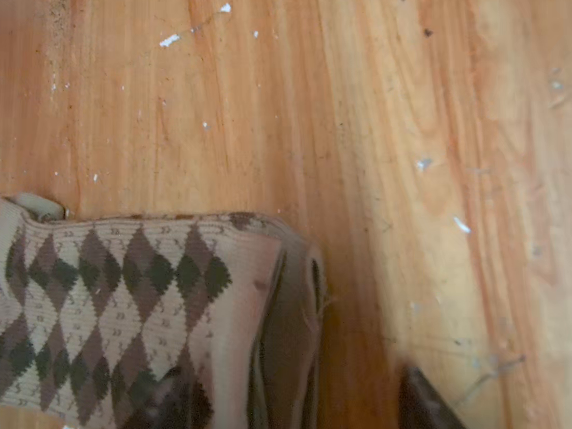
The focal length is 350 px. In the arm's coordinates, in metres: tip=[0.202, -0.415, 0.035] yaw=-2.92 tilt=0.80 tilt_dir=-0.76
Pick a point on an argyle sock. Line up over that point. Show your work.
Argyle sock: pixel (85, 306)
Going straight down, the gripper lands at: (311, 370)
Error right in the image ≈ -0.106 m
Error up in the image ≈ 0.013 m
Image right, in the arm's axes = (cos(yaw), sin(yaw)) = (cos(-2.92), sin(-2.92)) = (-0.976, -0.220)
Image up, in the arm's axes = (-sin(yaw), cos(yaw)) = (0.220, -0.976)
Move = error right * image right + error up * image up = -0.106 * (-0.976, -0.220) + 0.013 * (0.220, -0.976) = (0.106, 0.011) m
New position = tip + move = (0.202, -0.415) + (0.106, 0.011) = (0.308, -0.404) m
Distance to move = sqrt(0.106^2 + 0.011^2) = 0.107 m
Lined up already (within 0.02 m)? 0.107 >= 0.02, so no
